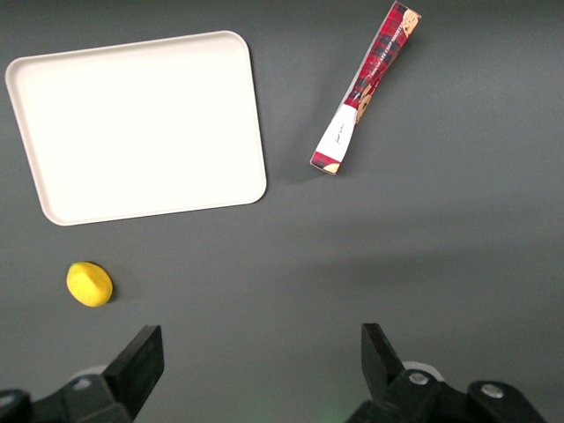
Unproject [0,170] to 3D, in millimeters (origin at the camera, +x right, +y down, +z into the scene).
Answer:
(-478, -77, 572)

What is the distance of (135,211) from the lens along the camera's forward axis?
1.921 ft

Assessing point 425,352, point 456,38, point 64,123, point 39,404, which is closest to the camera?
point 39,404

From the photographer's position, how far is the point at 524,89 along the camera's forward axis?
0.535 meters

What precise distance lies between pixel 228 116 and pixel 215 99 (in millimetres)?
34

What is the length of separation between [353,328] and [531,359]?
13.38 inches

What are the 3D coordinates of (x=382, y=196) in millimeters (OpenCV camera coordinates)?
(165, -34, 574)

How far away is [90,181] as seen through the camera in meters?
0.576

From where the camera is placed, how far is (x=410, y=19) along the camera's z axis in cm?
43.8

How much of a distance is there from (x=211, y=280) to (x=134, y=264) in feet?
0.456

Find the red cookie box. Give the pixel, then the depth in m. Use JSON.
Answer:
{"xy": [367, 85], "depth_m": 0.449}

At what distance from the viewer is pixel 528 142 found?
553 millimetres

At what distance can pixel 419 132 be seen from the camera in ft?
1.808

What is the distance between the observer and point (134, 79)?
54.1 centimetres

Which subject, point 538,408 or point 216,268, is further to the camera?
point 538,408

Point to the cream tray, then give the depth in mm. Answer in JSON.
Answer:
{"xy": [142, 124], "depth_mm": 555}

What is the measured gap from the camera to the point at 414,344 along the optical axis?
2.069 feet

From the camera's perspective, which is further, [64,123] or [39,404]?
[64,123]

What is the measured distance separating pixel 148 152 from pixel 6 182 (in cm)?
25.2
